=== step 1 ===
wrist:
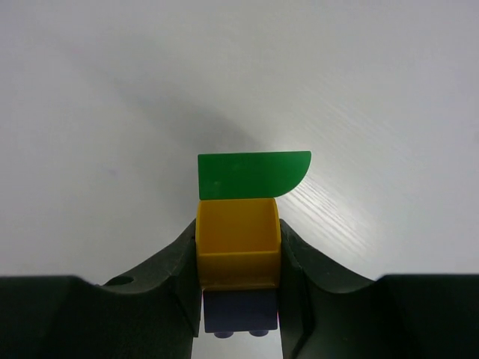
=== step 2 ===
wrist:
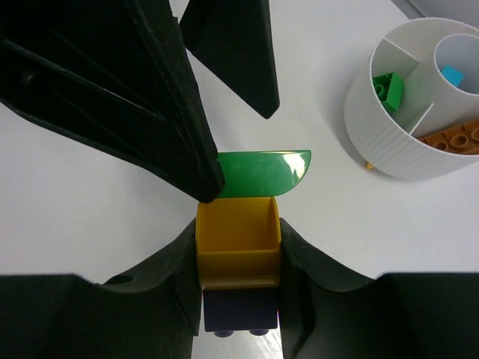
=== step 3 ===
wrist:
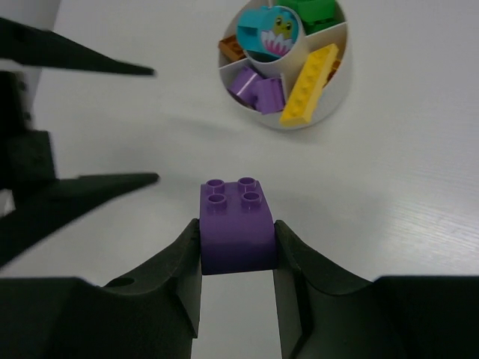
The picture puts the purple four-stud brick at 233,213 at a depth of 134 mm.
